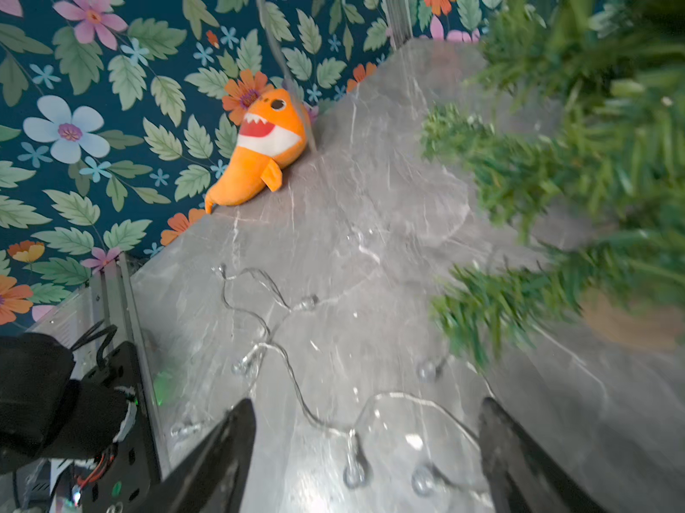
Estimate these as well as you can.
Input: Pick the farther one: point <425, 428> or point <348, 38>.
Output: point <348, 38>
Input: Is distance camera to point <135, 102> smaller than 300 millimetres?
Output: no
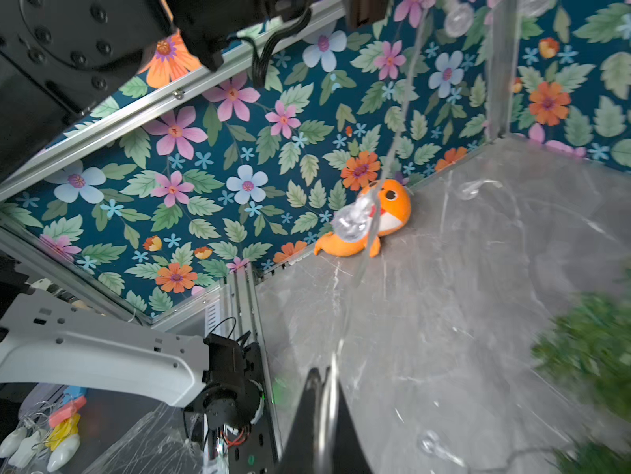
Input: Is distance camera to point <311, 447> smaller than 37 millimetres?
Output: no
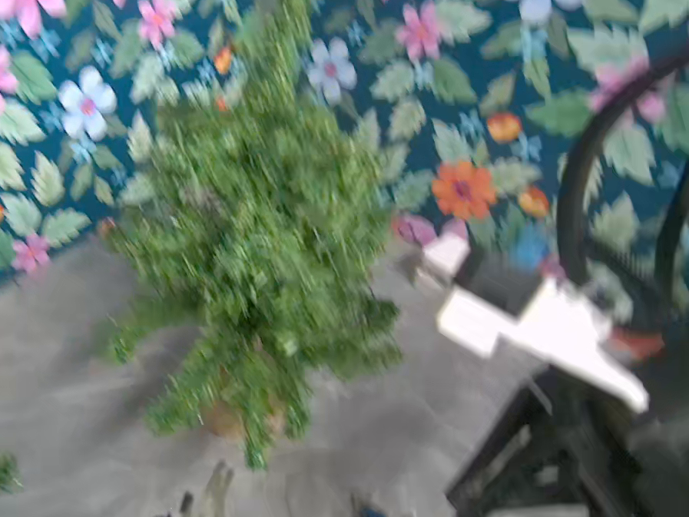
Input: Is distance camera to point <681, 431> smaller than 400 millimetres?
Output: yes
